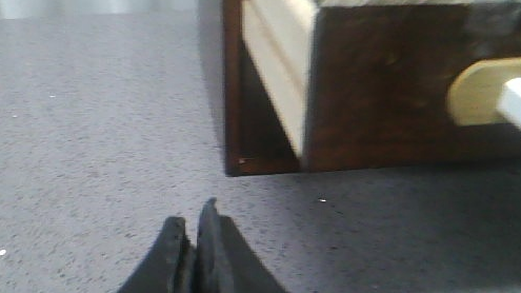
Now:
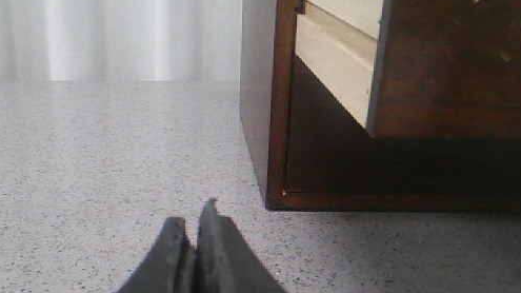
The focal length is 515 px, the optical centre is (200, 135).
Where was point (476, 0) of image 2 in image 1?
[392, 61]
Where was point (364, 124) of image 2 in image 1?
[300, 154]
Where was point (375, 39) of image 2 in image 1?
[304, 88]
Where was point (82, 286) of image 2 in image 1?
[62, 274]
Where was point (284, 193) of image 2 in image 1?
[241, 161]
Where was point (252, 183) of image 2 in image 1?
[212, 145]
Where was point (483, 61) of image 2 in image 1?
[399, 108]
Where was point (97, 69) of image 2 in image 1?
[53, 6]
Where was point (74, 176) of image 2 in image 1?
[42, 147]
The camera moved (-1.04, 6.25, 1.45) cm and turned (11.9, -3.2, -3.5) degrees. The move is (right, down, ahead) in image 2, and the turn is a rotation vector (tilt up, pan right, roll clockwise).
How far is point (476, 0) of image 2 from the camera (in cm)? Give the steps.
In image 1: (392, 61)
Lens distortion: small
With the camera's turn undone = (392, 61) rotated by (-11.9, 3.2, 3.5) degrees = (425, 181)
Parallax in y = 181 - 0 = 181 px
Pixels from centre = 181 - 135 = 46 px
Depth = (focal length * move down - pixels from centre * move ahead) / parallax = (515 * 6.25 - 46 * 1.45) / 181 = (3218.75 - 66.7) / 181 = 3152.05 / 181 = 17.4 cm
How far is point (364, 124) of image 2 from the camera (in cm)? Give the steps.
In image 1: (300, 154)
Lens distortion: small
With the camera's turn undone = (300, 154) rotated by (-11.9, 3.2, 3.5) degrees = (329, 272)
Parallax in y = 272 - 124 = 148 px
Pixels from centre = 272 - 135 = 137 px
Depth = (focal length * move down - pixels from centre * move ahead) / parallax = (515 * 6.25 - 137 * 1.45) / 148 = (3218.75 - 198.65) / 148 = 3020.1 / 148 = 20.4 cm
